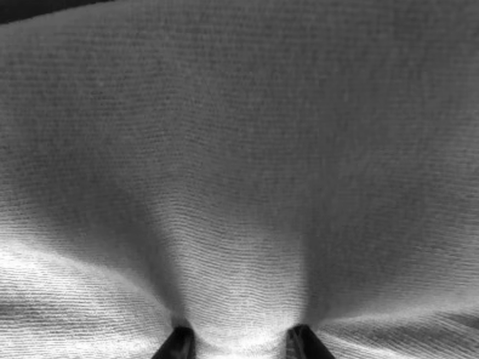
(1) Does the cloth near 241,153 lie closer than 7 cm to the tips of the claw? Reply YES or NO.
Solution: YES.
